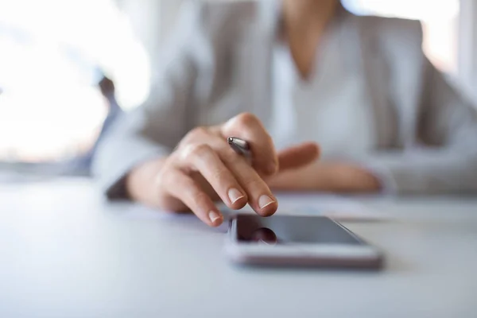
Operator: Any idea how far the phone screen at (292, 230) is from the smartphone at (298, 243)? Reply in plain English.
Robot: approx 2.6 cm
